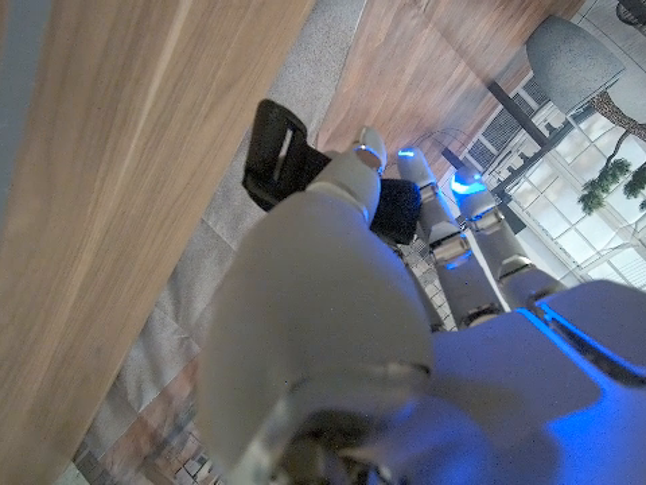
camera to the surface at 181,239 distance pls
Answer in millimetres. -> About 525 mm.
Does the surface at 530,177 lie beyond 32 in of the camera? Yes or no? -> No.
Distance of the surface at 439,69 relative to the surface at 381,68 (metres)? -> The distance is about 0.081 m.
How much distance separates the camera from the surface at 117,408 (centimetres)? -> Looks like 72.9 cm.
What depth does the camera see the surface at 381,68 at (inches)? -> That's 17.2 in.
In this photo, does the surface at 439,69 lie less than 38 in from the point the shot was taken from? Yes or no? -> Yes.
